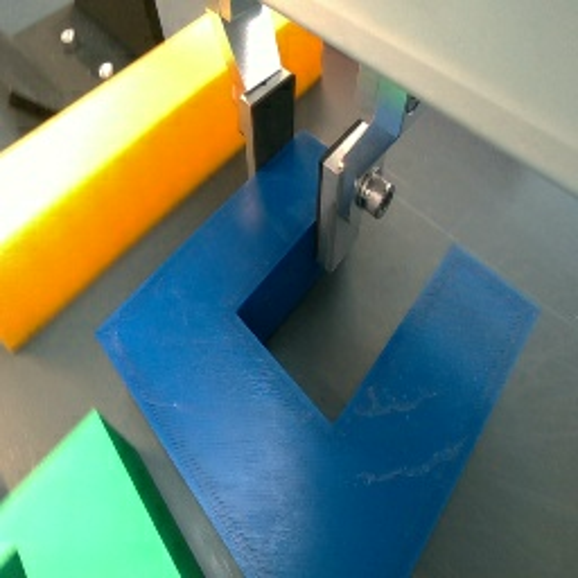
| green block position in the image | (80,509) |
